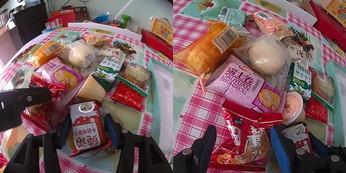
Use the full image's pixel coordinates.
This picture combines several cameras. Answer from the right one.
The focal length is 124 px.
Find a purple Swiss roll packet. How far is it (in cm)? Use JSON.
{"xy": [242, 84], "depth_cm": 14.1}
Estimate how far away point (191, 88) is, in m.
0.159
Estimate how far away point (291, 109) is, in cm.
15.4
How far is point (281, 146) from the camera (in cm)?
8.7
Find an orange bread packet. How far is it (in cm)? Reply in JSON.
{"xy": [208, 48], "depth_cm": 13.5}
